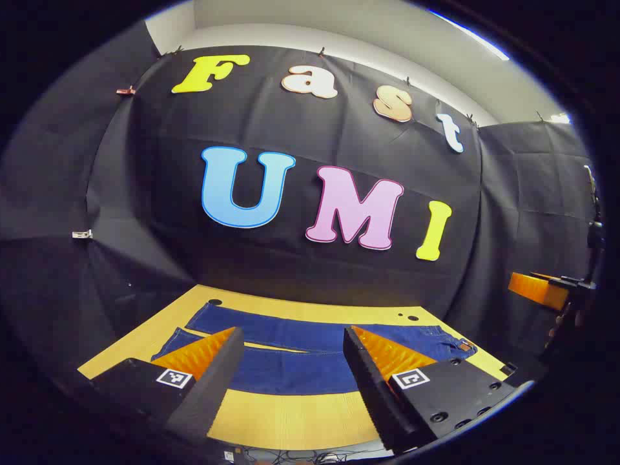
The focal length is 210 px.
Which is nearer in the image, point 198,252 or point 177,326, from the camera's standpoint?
point 177,326

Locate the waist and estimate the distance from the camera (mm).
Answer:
(448, 347), 497 mm

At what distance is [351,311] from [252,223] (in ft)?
1.86

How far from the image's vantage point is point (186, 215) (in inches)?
25.67

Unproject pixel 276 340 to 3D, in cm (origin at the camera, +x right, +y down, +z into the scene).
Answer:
(-8.9, 34.9, 50.8)

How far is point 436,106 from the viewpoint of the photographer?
2.438 feet

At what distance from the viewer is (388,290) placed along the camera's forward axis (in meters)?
0.83

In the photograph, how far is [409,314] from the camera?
80.5 centimetres

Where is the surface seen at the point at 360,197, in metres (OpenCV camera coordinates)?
(0.188, -0.145, 0.738)

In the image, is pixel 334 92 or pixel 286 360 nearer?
pixel 286 360

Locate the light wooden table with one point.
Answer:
(296, 420)

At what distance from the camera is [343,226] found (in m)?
0.75

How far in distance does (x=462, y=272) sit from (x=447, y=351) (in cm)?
57.2

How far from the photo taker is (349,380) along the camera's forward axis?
1.199 feet

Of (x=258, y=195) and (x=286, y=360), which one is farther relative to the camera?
(x=258, y=195)

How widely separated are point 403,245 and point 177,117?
1080 mm

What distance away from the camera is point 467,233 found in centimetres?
84.3

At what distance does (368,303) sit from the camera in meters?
0.83

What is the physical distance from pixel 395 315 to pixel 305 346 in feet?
1.63
